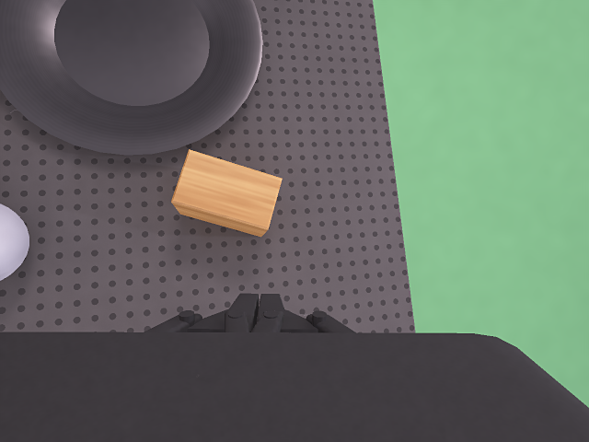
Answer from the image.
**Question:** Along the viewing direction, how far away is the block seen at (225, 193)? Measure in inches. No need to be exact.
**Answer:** 9

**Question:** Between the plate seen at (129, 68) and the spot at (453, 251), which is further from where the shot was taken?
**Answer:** spot at (453, 251)

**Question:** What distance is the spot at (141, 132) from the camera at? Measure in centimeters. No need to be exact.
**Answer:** 27

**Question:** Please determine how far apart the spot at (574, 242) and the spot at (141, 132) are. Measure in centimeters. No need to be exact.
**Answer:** 177

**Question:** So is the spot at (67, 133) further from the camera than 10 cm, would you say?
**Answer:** Yes

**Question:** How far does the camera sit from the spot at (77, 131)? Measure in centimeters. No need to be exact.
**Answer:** 26

